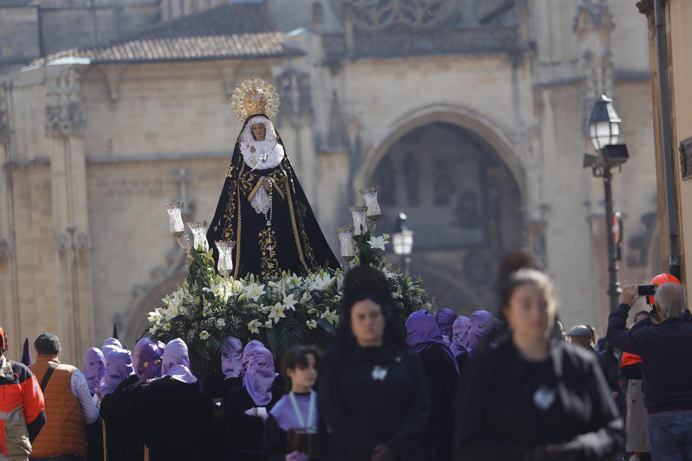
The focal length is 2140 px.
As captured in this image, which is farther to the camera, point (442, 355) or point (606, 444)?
point (442, 355)

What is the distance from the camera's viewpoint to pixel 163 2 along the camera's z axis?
191 feet

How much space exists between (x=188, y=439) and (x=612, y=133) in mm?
13789

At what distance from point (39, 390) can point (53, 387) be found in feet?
2.98

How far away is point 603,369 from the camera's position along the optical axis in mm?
14359

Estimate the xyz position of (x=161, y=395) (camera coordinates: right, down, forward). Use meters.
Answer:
(-1.17, 1.05, 13.55)

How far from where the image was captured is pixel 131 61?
4803cm

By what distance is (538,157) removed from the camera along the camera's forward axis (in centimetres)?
5094

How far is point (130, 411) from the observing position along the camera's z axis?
45.8 feet

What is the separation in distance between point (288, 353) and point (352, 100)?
40.0 meters

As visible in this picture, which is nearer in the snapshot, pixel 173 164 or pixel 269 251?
pixel 269 251

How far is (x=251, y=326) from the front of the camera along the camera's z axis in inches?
633

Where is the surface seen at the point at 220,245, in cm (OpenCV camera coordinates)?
(-101, 12, 1714)

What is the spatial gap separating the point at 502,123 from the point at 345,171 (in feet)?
13.8

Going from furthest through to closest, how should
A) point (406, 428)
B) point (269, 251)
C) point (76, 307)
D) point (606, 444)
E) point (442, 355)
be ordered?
point (76, 307)
point (269, 251)
point (442, 355)
point (406, 428)
point (606, 444)

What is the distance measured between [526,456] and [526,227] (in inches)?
1719

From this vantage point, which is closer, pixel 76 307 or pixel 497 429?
pixel 497 429

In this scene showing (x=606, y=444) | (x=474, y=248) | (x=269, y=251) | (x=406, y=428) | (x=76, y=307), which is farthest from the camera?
(x=474, y=248)

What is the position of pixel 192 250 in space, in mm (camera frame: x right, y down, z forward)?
(-1264, 165, 17594)

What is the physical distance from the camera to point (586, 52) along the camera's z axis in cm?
4931

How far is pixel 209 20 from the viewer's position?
2016 inches

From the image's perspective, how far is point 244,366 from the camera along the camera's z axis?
14437 mm

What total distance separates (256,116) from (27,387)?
574 centimetres
